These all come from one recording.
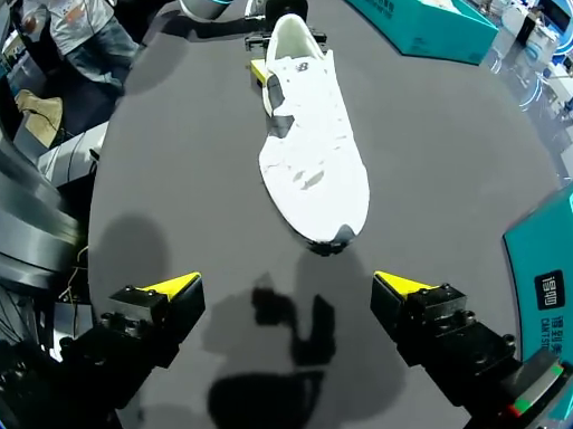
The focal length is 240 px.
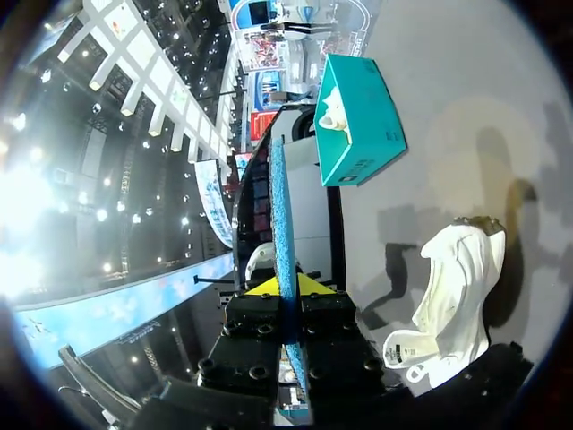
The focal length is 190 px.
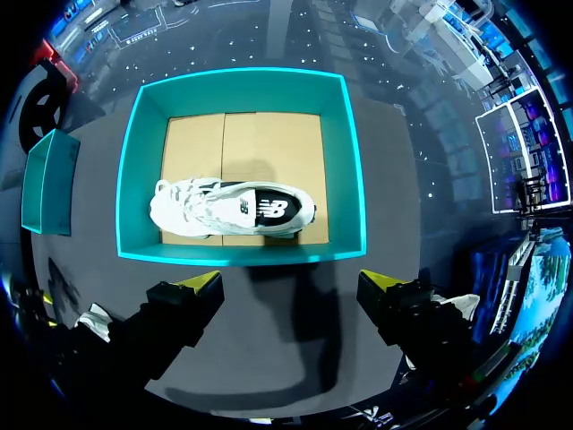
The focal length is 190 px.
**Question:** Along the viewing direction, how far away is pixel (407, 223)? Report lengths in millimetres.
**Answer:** I'd say 418 mm.

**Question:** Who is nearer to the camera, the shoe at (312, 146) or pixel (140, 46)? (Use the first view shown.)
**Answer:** Pretty sure it's the shoe at (312, 146).

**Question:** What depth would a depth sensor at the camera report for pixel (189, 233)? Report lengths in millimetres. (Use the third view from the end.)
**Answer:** 266 mm.

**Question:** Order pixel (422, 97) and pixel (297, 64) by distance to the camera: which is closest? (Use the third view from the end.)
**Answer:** Pretty sure it's pixel (297, 64).

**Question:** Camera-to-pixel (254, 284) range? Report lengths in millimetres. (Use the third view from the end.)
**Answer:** The camera is 247 mm from pixel (254, 284).

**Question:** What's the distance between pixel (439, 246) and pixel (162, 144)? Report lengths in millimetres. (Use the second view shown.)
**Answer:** My estimate is 6676 mm.

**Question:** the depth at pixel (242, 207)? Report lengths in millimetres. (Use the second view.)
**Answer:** It's roughly 2745 mm from the lens.

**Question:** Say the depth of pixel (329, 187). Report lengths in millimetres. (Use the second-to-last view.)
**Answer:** Looks like 2743 mm.

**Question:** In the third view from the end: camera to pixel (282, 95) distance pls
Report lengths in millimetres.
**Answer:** Maybe 226 mm.

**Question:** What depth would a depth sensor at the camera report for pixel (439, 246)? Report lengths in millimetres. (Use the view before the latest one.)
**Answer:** I'd estimate 162 mm.

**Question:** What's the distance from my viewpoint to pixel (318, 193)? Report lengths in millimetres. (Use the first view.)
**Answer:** Looks like 215 mm.

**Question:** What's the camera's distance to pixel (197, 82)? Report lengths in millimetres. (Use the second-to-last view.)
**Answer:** Maybe 6001 mm.

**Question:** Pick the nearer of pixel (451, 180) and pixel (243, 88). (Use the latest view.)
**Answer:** Pixel (243, 88) is closer to the camera.

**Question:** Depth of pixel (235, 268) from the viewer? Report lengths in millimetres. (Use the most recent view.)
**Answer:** About 350 mm.

